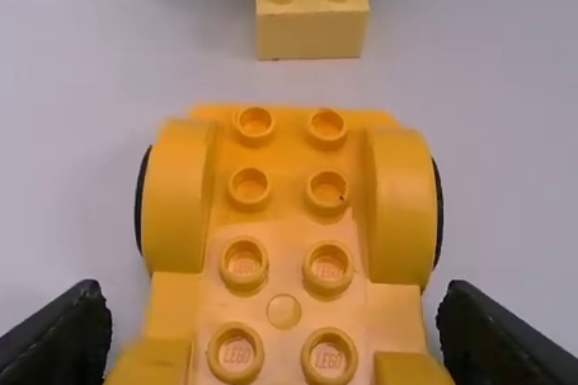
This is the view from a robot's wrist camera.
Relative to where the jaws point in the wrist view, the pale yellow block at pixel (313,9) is 4.2 centimeters up.
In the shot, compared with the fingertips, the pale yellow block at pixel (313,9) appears higher.
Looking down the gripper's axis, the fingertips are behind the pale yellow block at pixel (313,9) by 6.8 centimeters.
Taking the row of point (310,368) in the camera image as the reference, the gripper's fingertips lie above it.
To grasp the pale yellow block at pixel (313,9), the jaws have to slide right.
